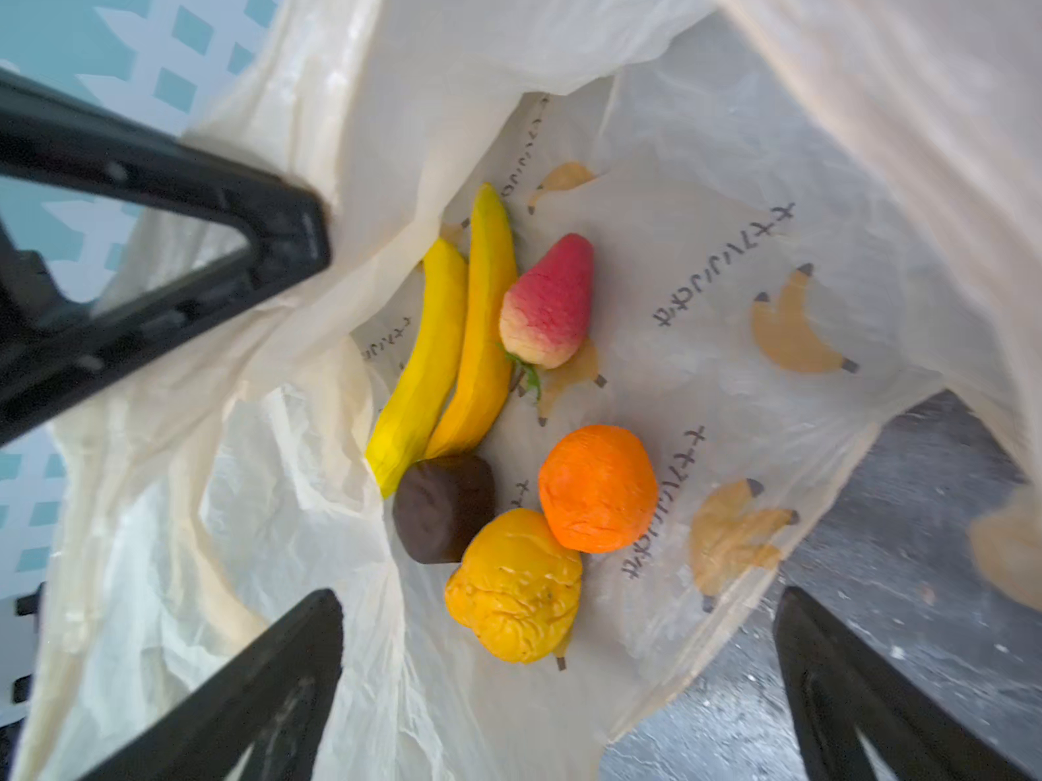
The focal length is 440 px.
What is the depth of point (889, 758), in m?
0.063
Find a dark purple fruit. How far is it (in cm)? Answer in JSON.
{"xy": [443, 508], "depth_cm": 24.8}
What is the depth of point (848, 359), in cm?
19.7
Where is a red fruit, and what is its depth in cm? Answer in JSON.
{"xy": [549, 305], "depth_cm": 22.8}
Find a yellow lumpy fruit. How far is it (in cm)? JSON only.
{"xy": [514, 586], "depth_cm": 20.8}
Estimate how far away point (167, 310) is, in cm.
9.1
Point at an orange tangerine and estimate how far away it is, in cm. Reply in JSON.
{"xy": [597, 487], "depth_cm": 21.1}
